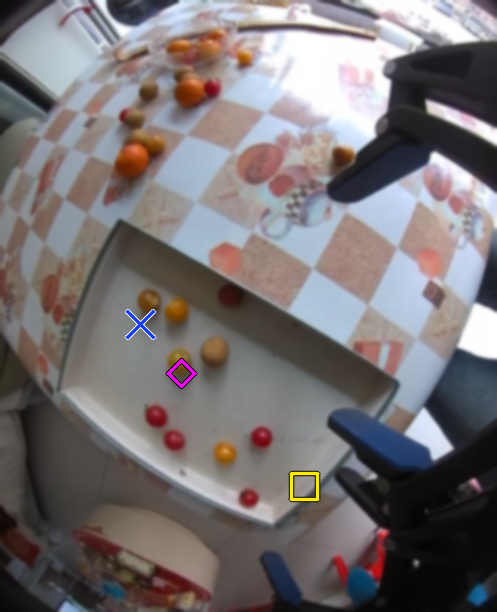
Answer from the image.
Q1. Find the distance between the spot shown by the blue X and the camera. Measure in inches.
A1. 8.9

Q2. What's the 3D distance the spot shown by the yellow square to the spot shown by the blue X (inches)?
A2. 9.3

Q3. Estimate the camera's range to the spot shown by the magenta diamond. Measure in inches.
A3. 8.1

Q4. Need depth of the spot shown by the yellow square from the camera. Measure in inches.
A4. 8.0

